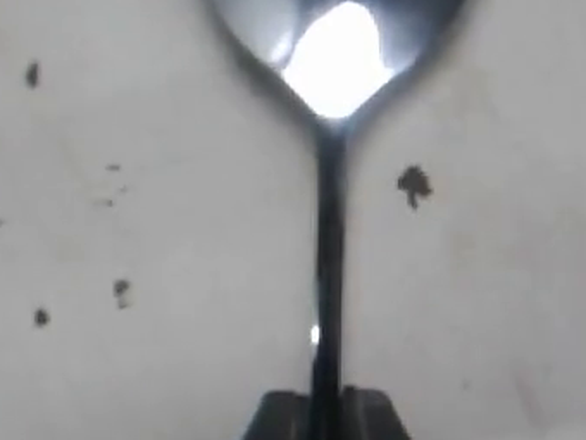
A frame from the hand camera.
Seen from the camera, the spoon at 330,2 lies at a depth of 0.105 m.
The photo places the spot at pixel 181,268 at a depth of 0.124 m.
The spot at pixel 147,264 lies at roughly 0.125 m from the camera.
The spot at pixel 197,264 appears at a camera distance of 0.124 m.
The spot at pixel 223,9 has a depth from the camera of 0.107 m.
